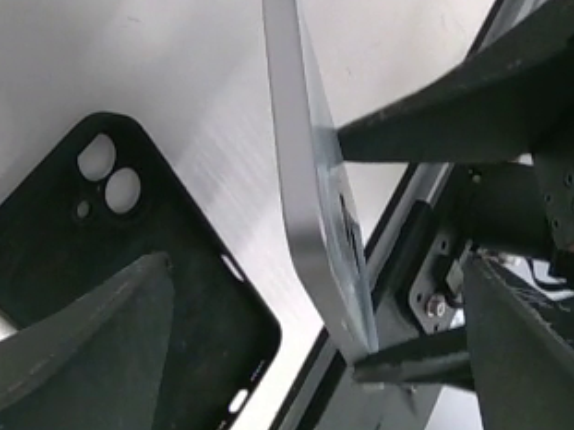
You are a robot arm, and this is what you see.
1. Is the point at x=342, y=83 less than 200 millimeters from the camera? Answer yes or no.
No
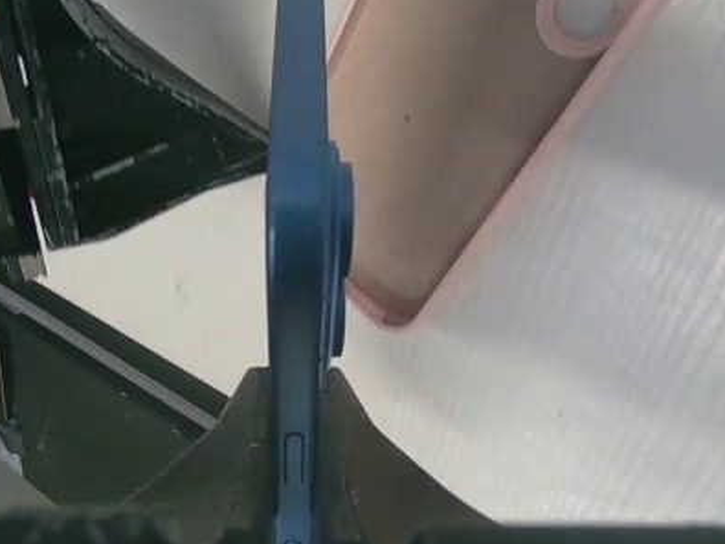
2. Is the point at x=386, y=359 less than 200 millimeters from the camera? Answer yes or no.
No
